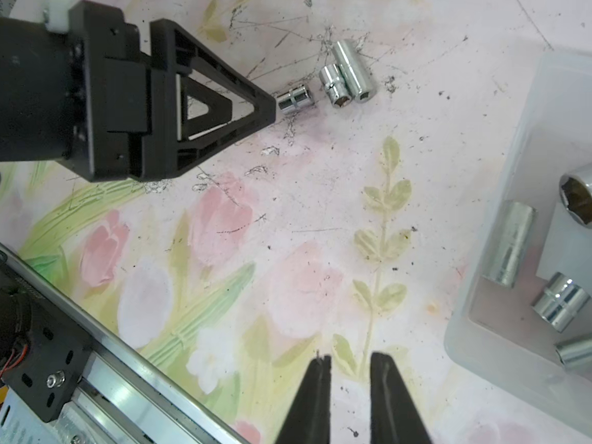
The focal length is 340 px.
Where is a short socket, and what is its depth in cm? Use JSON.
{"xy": [329, 74], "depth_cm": 26.7}
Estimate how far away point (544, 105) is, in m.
0.23
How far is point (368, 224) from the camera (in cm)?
25.2
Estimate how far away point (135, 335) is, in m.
0.29
